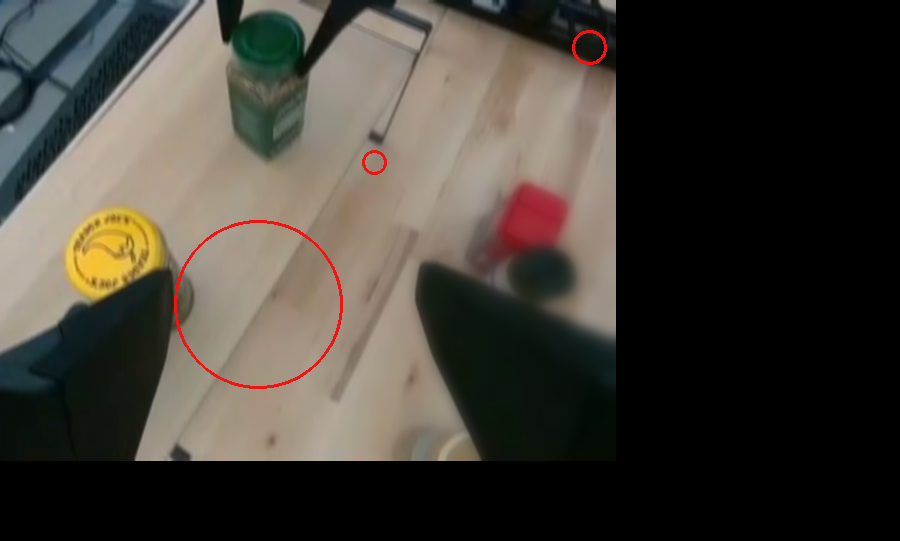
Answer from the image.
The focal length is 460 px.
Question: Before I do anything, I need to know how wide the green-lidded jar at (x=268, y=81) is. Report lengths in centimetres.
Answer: approx. 5.2 centimetres

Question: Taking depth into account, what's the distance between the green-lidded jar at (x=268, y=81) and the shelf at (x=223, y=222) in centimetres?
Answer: approx. 11.2 centimetres

